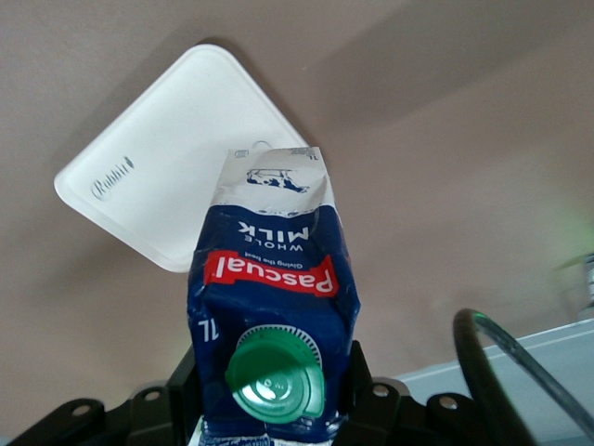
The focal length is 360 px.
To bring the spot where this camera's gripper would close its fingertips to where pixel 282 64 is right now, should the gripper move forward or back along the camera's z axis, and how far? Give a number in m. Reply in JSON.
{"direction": "forward", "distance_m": 0.205}

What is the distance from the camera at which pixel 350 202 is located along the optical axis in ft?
1.61

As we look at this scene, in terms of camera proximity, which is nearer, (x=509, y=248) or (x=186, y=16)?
(x=186, y=16)

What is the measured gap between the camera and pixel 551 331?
2.325ft

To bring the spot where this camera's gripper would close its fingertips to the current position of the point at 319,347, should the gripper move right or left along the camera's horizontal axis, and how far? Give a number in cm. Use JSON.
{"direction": "right", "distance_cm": 1.8}

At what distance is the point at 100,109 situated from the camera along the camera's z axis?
399 mm

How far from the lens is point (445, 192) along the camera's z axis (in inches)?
18.85

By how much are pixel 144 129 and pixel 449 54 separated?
0.34 m

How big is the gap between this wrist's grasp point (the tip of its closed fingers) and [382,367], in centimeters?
72.6

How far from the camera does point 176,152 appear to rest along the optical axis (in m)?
0.43

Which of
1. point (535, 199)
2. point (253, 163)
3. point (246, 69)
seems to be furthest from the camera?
point (535, 199)

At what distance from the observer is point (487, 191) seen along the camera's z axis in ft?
1.57

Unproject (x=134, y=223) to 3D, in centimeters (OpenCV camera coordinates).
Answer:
(-23.3, -0.1, 50.6)

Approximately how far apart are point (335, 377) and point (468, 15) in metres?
0.36

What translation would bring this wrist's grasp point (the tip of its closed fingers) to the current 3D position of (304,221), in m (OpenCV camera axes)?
(0.014, -0.061, 0.028)

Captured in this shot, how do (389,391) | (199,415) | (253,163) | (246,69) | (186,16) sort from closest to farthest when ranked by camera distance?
1. (389,391)
2. (199,415)
3. (253,163)
4. (186,16)
5. (246,69)

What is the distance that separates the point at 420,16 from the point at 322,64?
0.336 ft

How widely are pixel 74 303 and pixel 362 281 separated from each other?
0.51 meters

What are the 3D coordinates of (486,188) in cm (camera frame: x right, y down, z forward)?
(24.9, -4.8, 47.4)

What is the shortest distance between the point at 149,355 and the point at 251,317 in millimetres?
745

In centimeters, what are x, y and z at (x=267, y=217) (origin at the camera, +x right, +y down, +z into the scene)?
(-1.7, -0.3, 19.1)

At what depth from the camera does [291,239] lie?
0.568 ft

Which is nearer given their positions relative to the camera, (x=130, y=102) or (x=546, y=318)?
(x=130, y=102)

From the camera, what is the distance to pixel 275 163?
257 millimetres

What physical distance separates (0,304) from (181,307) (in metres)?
0.32

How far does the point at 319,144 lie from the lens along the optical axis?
1.410 feet

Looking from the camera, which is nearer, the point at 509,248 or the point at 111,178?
the point at 111,178
